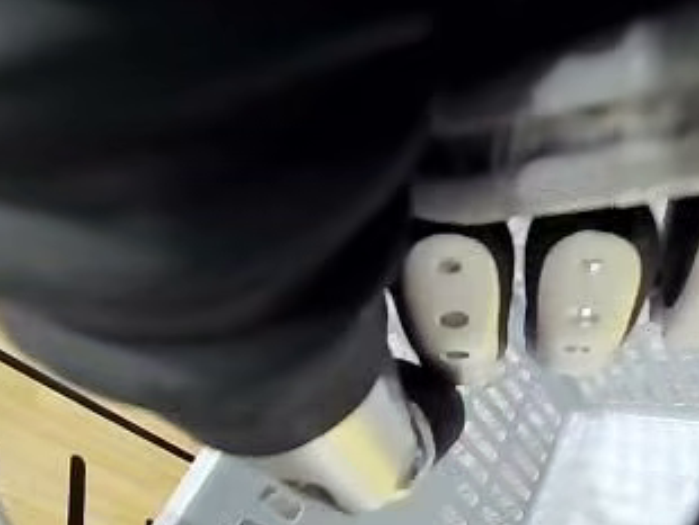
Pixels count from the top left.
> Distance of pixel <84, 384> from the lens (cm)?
approx. 7.6 centimeters
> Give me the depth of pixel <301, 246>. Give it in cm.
approx. 6.3 centimeters
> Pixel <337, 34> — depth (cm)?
approx. 5.6 centimeters
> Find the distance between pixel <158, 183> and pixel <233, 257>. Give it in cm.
approx. 0.8 centimeters
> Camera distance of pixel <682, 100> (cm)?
approx. 6.3 centimeters
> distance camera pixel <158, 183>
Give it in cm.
approx. 5.6 centimeters
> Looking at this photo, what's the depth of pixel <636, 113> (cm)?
approx. 6.5 centimeters
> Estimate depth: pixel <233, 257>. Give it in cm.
approx. 6.1 centimeters
